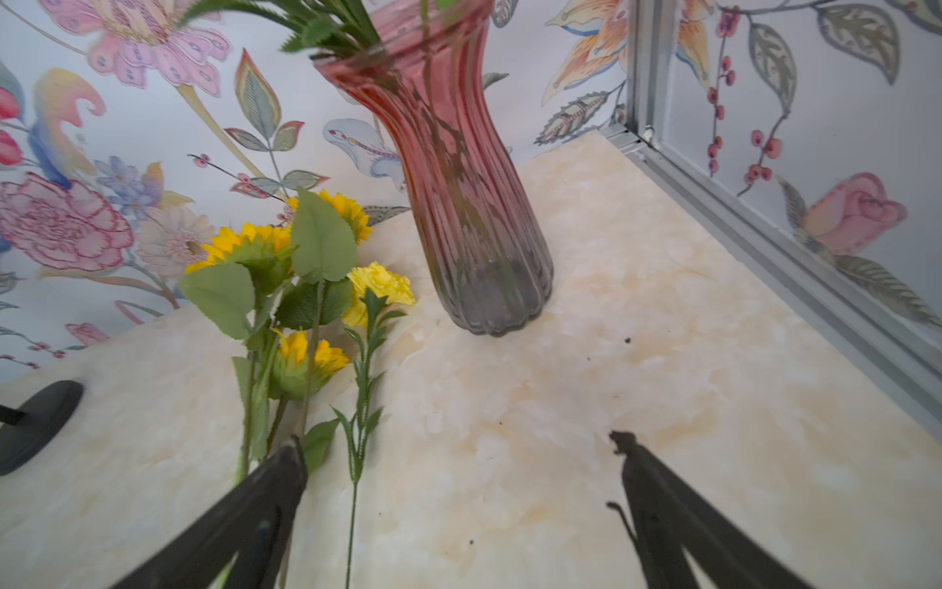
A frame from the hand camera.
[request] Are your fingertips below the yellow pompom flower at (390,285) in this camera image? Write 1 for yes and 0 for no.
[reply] 1.
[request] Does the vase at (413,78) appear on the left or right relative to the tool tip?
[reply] Looks like left.
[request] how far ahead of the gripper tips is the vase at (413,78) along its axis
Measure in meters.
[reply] I'd say 0.115 meters.
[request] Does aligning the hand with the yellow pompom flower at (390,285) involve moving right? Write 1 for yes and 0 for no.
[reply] 0
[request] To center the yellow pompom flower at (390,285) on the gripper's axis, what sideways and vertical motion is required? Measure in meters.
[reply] You'd move 0.070 meters left and 0.057 meters down.
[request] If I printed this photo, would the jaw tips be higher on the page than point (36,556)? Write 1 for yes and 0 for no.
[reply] 1.
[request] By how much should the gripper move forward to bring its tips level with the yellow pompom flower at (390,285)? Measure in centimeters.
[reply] Around 22.2 centimeters forward.
